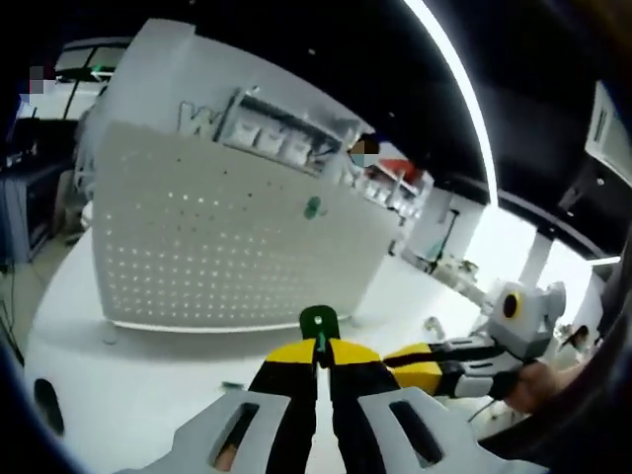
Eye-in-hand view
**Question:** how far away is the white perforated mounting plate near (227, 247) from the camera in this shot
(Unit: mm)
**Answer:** Around 342mm.

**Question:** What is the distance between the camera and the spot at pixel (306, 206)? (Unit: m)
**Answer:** Depth: 0.400m.

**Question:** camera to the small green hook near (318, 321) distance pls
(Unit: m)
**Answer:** 0.126m.

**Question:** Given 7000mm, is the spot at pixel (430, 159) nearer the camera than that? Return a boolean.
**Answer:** True

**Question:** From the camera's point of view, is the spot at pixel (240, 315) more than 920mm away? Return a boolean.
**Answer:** False

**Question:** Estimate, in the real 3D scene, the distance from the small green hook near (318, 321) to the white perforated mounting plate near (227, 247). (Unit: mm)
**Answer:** ~271mm

